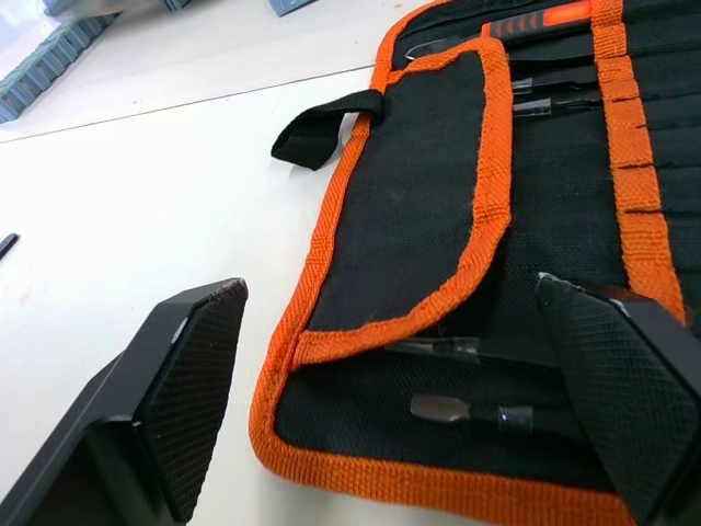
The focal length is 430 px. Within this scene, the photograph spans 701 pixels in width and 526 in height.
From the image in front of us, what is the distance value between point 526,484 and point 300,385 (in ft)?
0.195

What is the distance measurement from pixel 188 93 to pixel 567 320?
10.80 inches

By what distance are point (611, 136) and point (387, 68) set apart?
102mm

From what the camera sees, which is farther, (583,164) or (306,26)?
(306,26)

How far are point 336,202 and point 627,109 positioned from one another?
99mm

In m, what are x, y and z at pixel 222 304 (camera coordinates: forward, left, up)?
(0.085, 0.025, -0.009)

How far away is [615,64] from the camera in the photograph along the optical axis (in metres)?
0.150

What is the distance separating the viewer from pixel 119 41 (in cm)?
42.6

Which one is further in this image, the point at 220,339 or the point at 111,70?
the point at 111,70

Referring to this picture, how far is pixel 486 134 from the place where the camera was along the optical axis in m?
0.141

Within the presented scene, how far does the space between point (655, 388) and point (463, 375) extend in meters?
0.045

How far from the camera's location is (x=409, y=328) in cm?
11.0

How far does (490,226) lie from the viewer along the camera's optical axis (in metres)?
0.122

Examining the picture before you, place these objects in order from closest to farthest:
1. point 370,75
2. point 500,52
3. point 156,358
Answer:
point 156,358 < point 500,52 < point 370,75

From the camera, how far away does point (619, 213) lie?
0.376ft

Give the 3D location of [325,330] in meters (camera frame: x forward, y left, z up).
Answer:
(0.124, 0.006, -0.020)

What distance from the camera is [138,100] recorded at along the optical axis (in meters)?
0.309

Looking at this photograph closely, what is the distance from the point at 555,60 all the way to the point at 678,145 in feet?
0.201

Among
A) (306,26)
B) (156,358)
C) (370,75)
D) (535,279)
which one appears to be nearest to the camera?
(156,358)

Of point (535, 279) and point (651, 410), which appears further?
point (535, 279)

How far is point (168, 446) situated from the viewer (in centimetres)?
6.2

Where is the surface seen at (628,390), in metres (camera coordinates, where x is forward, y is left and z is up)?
(0.070, -0.046, -0.021)

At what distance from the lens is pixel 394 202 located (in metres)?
0.139
